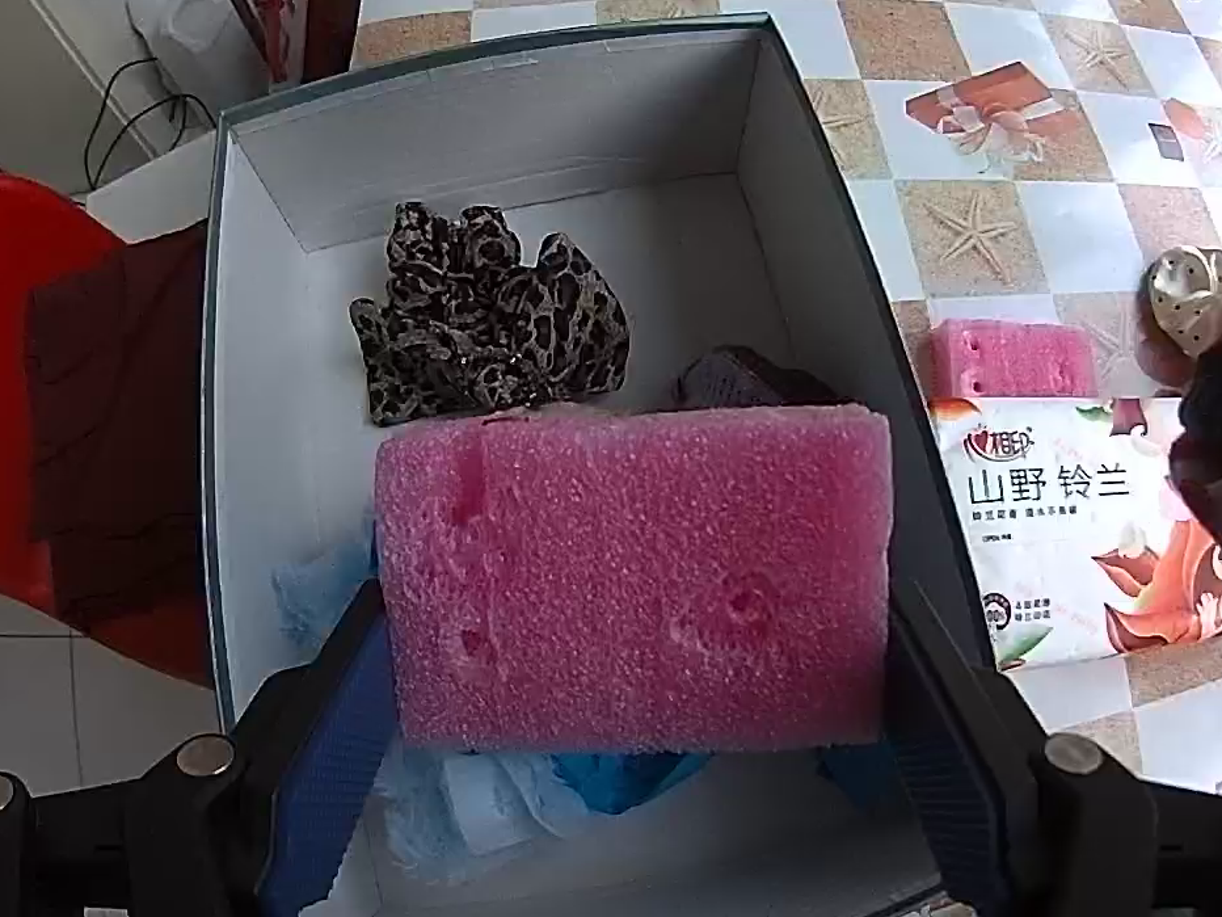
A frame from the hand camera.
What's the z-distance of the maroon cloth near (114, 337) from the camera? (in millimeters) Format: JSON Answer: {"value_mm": 558}
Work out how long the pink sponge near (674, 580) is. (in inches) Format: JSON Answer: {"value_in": 2.7}
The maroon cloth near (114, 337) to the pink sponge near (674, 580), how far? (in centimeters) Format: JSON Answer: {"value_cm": 63.1}
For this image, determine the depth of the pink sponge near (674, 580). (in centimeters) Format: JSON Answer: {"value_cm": 10.2}
